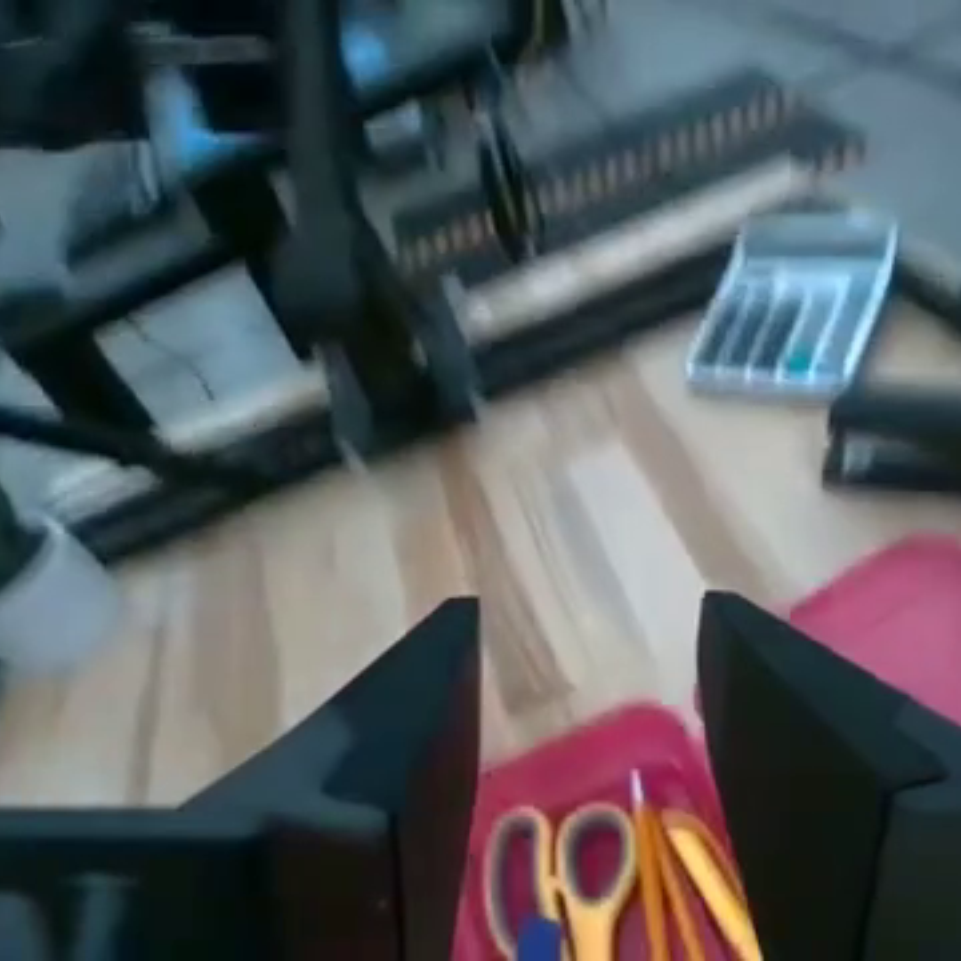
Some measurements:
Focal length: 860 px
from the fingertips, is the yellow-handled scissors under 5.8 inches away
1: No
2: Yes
1: No

